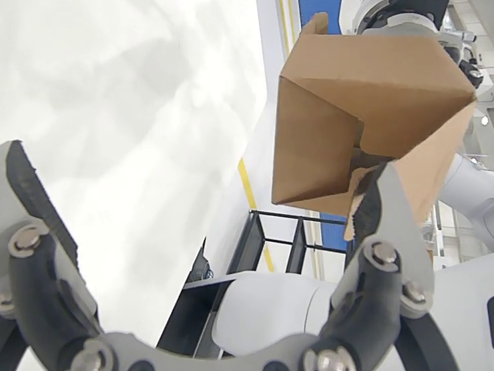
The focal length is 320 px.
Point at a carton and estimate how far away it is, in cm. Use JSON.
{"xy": [358, 102], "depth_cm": 14.3}
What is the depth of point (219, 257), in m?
2.02
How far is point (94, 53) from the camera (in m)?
0.29
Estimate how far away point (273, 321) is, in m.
0.56
